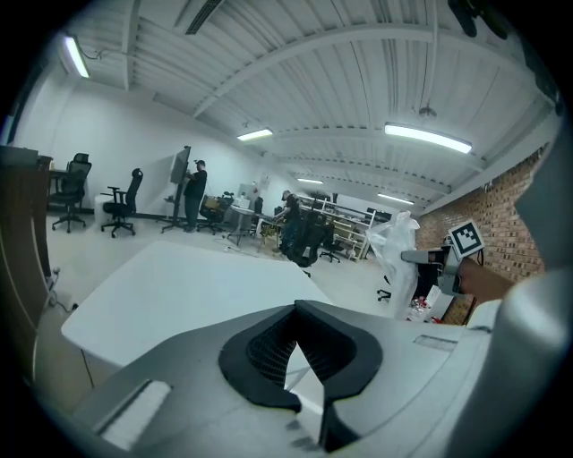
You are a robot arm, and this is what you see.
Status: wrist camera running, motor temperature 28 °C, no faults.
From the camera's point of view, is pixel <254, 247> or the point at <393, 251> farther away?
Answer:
pixel <254, 247>
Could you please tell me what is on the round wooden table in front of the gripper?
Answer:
The table in front of the gripper is actually white with a smooth top rather than round and wooden, and its surface looks empty.
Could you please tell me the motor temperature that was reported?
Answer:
28 °C
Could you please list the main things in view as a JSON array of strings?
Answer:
["white table", "office chairs", "people", "ceiling lights", "brick wall", "clear plastic bag", "black-and-white square marker", "black gripper jaws"]
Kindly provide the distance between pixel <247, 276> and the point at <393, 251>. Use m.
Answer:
0.53
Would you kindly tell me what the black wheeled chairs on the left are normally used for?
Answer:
They are normally used for sitting on, usually while working at a desk.
